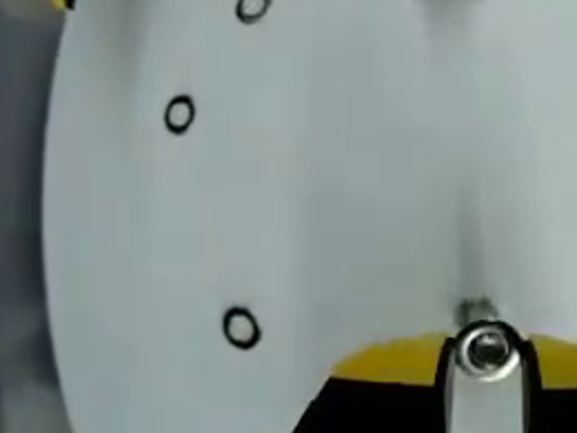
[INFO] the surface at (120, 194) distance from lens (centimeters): 23.2
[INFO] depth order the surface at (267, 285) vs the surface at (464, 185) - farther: surface at (267, 285)
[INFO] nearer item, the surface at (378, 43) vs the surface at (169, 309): surface at (378, 43)
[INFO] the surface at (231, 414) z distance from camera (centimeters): 20.8
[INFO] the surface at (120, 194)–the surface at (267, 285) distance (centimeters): 9.1
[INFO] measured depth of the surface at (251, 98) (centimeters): 20.8
